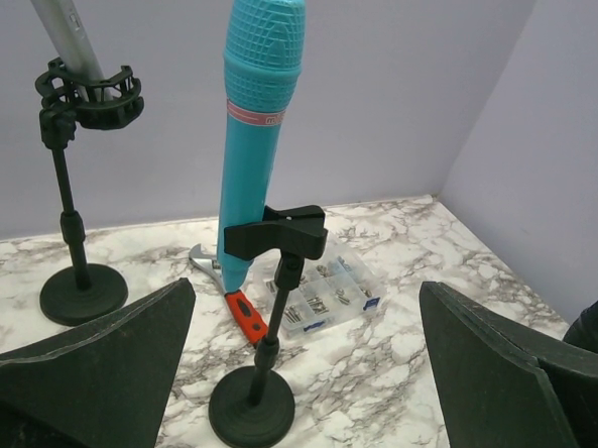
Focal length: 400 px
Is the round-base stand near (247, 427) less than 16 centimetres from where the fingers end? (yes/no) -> No
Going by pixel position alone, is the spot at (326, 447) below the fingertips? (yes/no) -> Yes.
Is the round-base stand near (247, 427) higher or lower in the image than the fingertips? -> In the image, the round-base stand near (247, 427) appears lower than the fingertips.
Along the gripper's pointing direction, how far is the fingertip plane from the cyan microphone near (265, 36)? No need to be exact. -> The cyan microphone near (265, 36) is 5 inches ahead.
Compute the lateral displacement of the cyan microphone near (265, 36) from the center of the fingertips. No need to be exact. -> Close to 1 inch to the left.
